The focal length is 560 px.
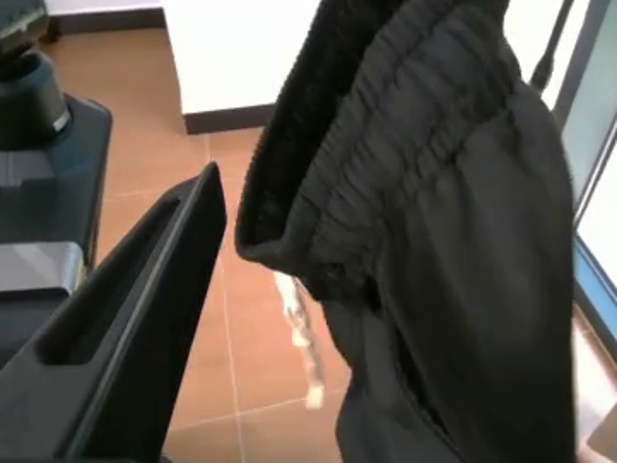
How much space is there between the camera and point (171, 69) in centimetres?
236.6

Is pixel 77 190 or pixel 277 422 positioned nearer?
pixel 77 190

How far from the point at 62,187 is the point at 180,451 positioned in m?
0.89

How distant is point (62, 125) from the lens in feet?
1.90

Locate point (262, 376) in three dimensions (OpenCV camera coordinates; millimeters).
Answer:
(-109, 359, 1390)

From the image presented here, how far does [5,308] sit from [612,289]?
4.760 ft

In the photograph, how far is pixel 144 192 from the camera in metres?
1.83

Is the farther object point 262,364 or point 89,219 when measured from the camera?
point 262,364

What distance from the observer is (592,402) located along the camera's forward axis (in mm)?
1278

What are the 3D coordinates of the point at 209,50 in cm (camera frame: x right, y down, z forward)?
(-32.5, -60.6, 187.8)

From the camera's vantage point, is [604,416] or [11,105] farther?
[604,416]

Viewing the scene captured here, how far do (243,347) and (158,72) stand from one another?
1.38 m

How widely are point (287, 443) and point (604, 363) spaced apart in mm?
832

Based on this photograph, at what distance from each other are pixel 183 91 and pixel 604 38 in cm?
135.2

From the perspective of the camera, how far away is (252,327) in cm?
148.5

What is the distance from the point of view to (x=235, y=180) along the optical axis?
6.039 ft

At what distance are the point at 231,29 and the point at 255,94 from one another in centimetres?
25.9

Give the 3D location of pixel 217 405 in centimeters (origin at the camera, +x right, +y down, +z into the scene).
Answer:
(-20.8, 41.1, 133.9)

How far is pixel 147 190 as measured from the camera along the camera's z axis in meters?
1.84

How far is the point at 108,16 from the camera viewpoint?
254.4cm

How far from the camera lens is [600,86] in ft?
4.07
